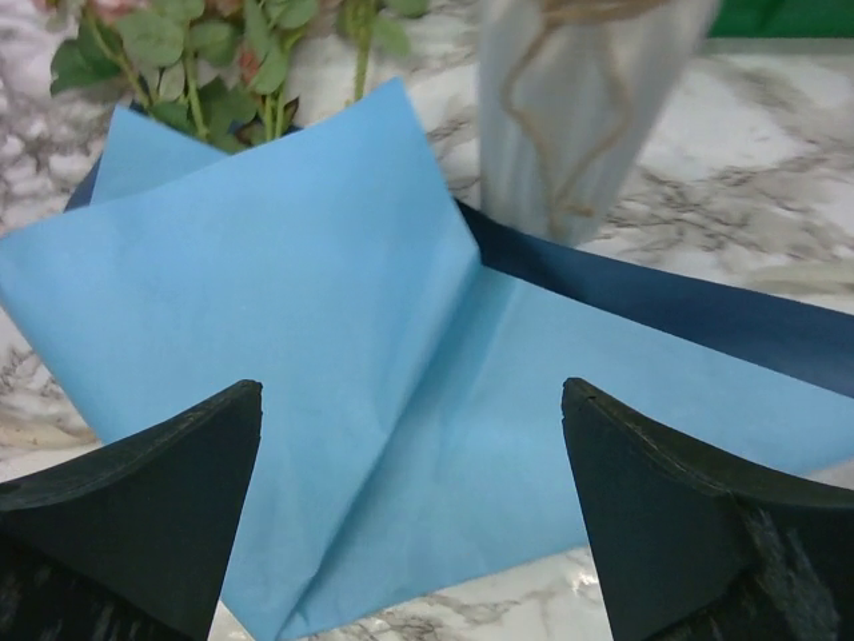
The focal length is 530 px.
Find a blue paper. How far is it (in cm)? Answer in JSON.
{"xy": [307, 266], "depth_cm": 30.8}
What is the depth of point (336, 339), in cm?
31.1
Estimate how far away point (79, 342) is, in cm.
30.0
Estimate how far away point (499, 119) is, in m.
0.208
